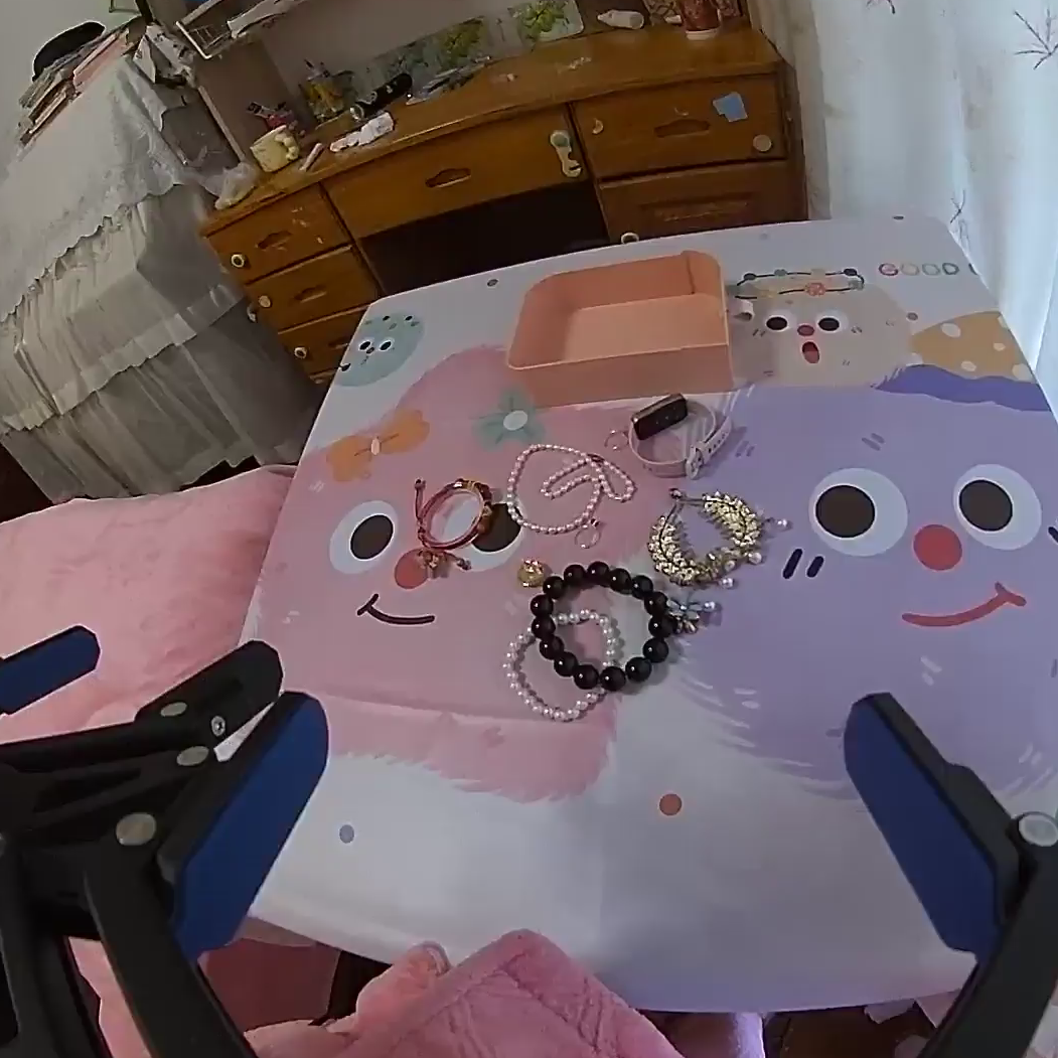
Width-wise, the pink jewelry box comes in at 18.4 cm.
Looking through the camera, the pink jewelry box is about 52.8 cm away.
